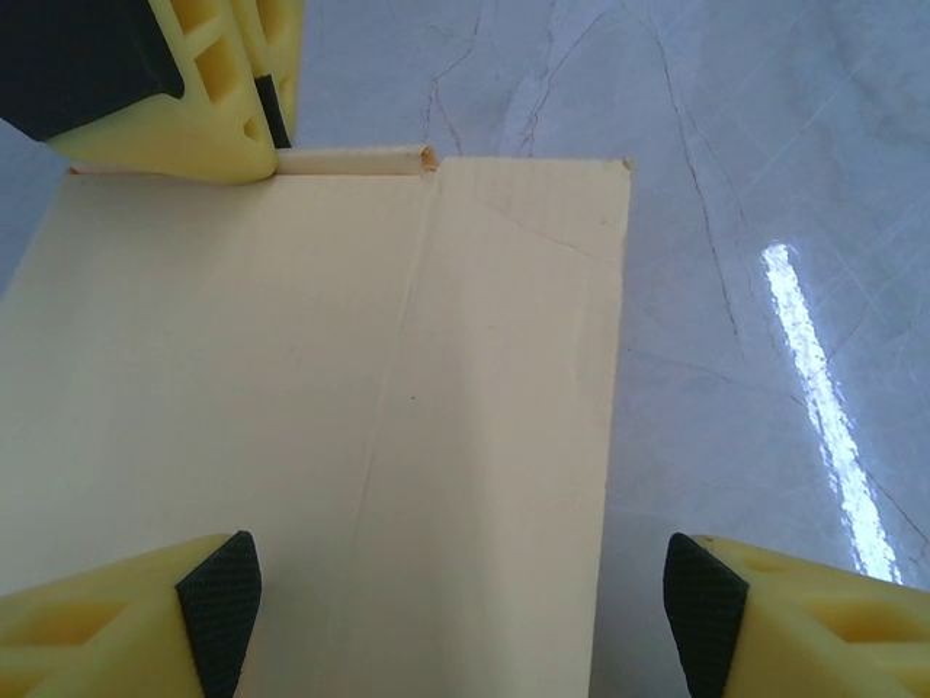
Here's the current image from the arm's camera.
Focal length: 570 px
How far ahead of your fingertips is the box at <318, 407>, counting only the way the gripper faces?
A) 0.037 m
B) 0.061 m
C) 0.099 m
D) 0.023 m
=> D)
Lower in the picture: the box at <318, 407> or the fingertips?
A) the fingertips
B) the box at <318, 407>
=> A)
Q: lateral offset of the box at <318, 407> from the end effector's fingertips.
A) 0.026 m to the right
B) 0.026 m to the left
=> B)
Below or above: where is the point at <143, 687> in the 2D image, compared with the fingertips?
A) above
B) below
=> B)
